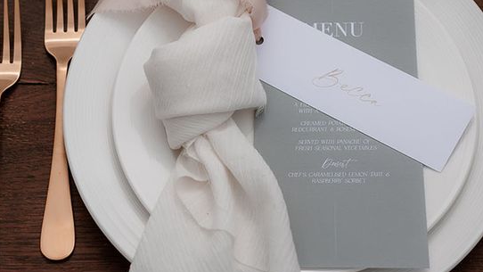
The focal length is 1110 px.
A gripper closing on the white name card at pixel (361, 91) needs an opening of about 0.04 m.
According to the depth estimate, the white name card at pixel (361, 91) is 0.67 m from the camera.
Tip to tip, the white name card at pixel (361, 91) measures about 0.14 m.
